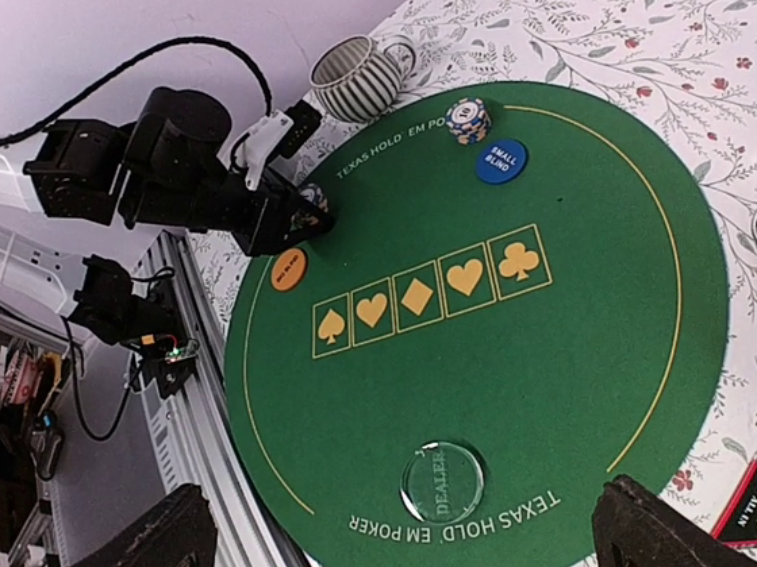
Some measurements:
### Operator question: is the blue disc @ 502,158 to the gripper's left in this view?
no

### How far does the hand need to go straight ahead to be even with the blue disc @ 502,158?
34.2cm

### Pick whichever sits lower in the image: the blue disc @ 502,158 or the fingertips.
the fingertips

